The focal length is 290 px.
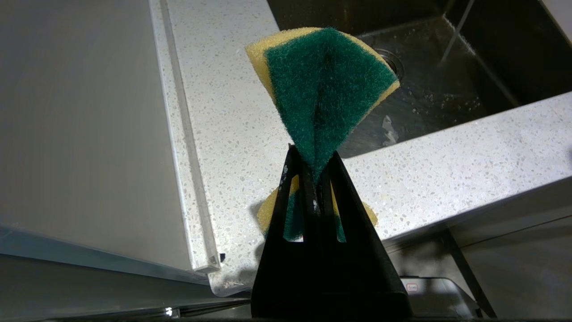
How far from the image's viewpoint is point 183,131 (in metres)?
0.29

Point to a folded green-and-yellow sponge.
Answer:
(321, 89)

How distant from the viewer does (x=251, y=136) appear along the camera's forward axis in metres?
0.33

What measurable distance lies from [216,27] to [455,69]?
0.55 m

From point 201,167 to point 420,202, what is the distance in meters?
0.24

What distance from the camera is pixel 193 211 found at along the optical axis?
0.864ft

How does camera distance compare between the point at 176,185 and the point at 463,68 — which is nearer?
the point at 176,185

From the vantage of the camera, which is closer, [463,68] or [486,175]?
[486,175]

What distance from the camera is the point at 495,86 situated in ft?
2.07

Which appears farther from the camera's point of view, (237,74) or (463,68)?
(463,68)

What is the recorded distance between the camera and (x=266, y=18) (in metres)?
0.41

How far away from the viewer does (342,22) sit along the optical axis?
2.081 ft

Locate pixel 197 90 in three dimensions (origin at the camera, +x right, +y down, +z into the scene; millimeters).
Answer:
(-105, -95, 351)

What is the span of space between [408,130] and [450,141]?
26.2 centimetres

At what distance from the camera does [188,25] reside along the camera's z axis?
1.298 feet

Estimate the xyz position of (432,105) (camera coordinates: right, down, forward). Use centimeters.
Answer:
(31.9, -13.4, 61.2)

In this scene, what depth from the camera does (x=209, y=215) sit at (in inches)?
11.62

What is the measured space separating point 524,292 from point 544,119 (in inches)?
28.96

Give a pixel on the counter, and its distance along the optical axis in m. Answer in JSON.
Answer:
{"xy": [232, 133], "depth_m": 0.330}
